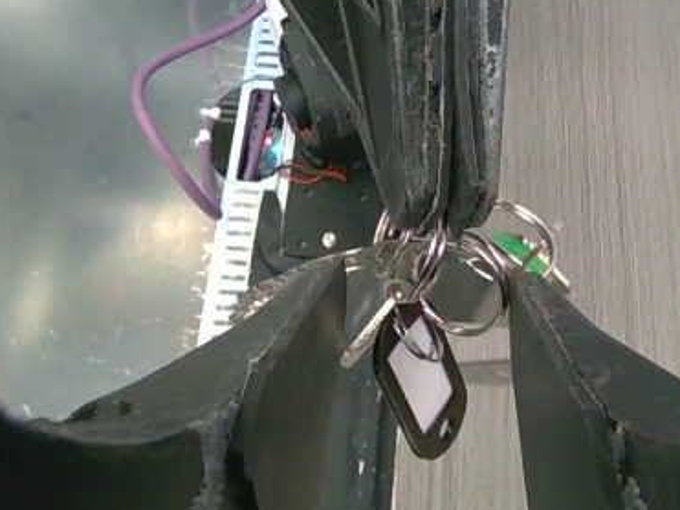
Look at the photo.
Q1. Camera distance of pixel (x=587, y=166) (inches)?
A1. About 21.4 inches

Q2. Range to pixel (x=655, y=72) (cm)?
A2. About 56.7 centimeters

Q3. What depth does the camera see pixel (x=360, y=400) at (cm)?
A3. About 49.5 centimeters

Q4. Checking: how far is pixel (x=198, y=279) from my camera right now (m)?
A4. About 0.525 meters

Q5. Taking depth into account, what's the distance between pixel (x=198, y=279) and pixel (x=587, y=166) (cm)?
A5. About 30.5 centimeters

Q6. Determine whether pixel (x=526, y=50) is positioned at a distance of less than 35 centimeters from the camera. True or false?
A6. False

